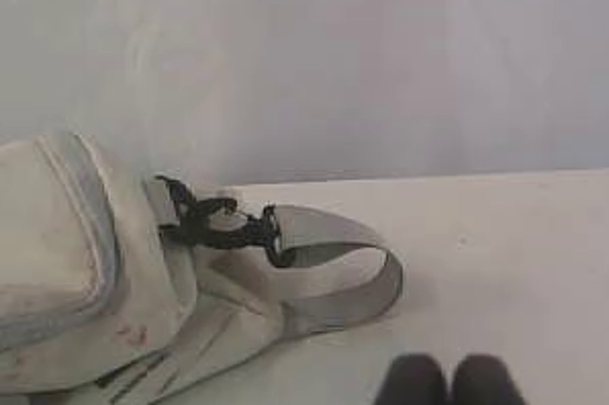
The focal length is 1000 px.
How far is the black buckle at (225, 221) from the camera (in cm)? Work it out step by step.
Physical span ≈ 2.8 cm
Edge pixels: (218, 249), (231, 199)
Span in the image = √((231 − 218)² + (249 − 199)²) = 52 px
Distance = focal length × physical span / span in the image = 1000 × 2.8 / 52 = 53.8 cm
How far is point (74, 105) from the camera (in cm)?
79.1
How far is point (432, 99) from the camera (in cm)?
79.8
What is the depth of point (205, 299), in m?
0.528
